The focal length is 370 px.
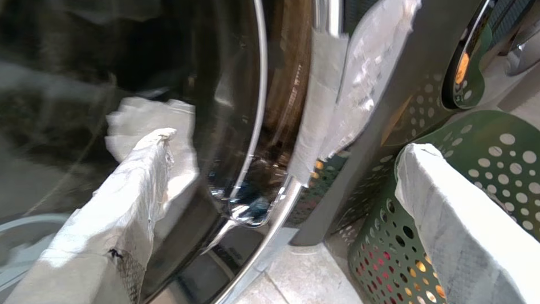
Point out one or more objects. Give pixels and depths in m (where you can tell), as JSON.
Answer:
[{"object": "basket", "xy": [514, 159], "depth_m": 0.587}, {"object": "chrome-ringed door", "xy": [260, 102]}]

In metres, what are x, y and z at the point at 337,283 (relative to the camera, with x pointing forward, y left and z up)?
(0.689, -0.124, -0.245)

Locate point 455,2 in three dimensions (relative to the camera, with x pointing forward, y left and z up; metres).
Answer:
(0.326, -0.156, 0.126)

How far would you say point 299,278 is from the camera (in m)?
0.68

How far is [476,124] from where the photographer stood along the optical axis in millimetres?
610

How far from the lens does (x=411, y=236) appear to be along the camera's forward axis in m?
0.48

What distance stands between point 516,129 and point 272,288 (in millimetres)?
470

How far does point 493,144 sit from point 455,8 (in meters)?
0.35

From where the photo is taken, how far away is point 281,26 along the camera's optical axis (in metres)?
0.23

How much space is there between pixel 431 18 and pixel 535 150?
36.4 cm

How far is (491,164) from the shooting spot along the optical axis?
0.62 metres

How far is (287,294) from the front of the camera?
26.13 inches

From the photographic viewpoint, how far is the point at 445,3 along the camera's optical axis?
318mm

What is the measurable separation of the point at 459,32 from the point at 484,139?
30.9 cm

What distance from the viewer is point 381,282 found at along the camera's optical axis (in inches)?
22.95
